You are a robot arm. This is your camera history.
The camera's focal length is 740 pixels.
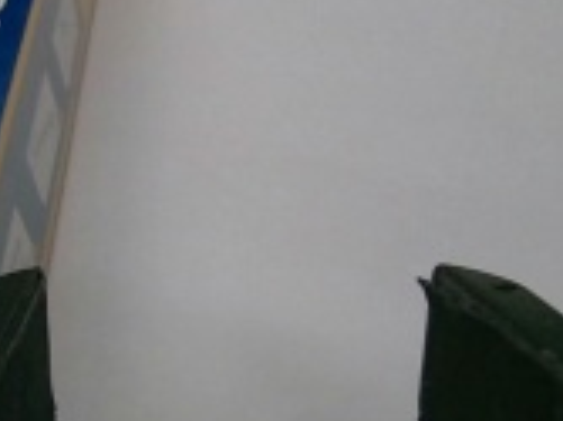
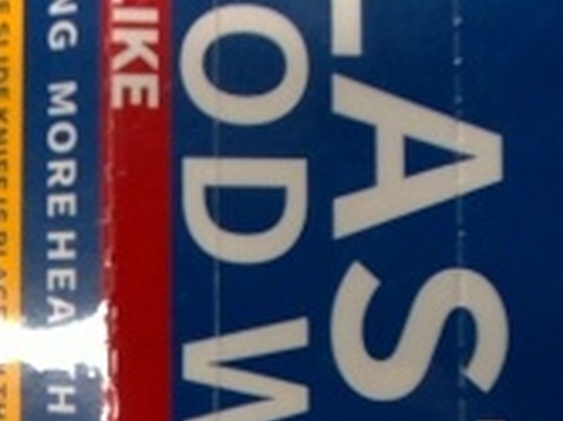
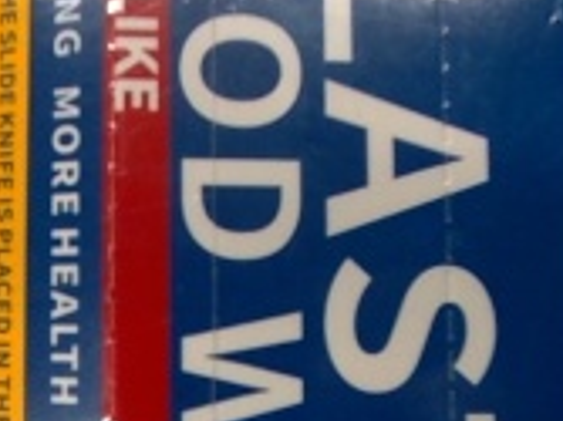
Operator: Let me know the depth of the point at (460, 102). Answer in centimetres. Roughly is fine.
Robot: About 6 cm.
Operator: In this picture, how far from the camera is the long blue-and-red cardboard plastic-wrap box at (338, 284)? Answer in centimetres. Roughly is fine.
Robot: About 6 cm.
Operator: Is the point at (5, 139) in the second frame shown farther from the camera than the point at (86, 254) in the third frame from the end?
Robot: No.
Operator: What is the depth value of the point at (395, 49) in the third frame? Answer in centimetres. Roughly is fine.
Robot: About 6 cm.
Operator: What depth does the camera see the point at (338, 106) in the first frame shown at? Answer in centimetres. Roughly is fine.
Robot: About 28 cm.
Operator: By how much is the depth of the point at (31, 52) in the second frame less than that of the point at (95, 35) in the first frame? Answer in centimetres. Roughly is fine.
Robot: 24 cm.
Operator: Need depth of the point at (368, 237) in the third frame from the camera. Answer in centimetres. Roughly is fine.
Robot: About 6 cm.
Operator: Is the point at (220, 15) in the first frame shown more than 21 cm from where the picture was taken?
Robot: Yes.
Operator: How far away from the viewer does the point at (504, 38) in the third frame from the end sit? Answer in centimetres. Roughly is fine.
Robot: About 30 cm.
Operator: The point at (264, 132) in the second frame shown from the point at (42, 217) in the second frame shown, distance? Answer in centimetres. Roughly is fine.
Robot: About 2 cm.
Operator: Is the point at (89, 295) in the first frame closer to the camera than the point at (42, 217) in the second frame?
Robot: No.
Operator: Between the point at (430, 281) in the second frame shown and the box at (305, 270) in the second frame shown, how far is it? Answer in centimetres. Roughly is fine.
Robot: About 1 cm.
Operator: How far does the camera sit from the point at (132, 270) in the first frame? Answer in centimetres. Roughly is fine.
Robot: About 22 cm.
